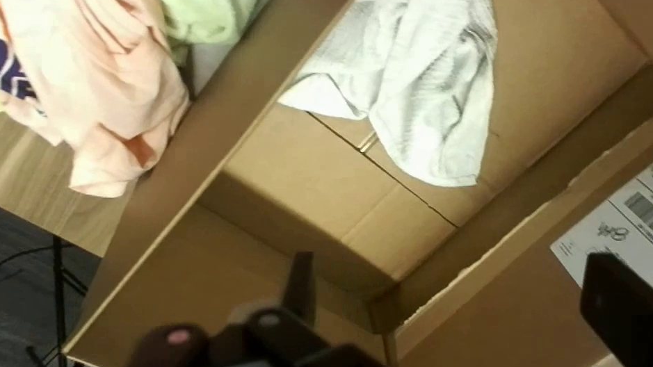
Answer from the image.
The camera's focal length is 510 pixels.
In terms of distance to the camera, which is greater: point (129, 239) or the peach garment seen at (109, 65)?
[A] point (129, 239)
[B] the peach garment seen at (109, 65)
B

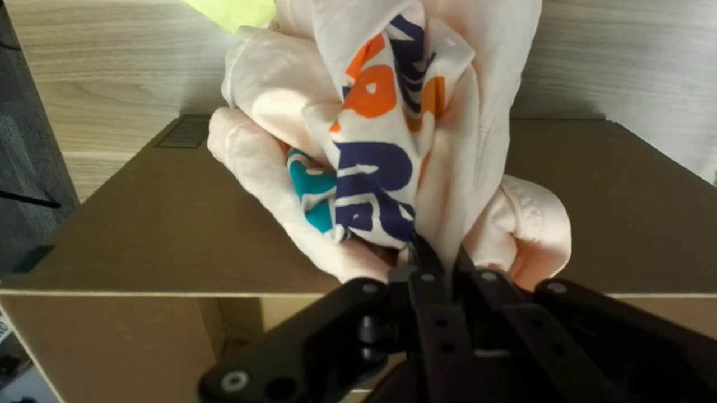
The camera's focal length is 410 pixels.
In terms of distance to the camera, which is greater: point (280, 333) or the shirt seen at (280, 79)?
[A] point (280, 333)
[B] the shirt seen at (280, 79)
B

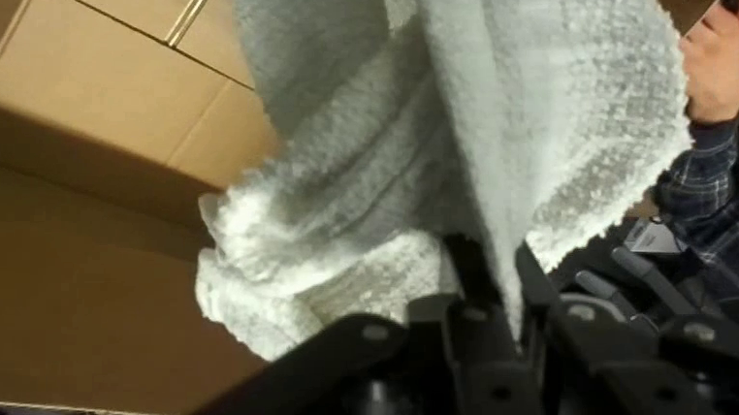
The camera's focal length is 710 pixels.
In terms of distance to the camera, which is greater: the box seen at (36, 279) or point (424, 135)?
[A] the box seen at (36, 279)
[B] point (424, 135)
A

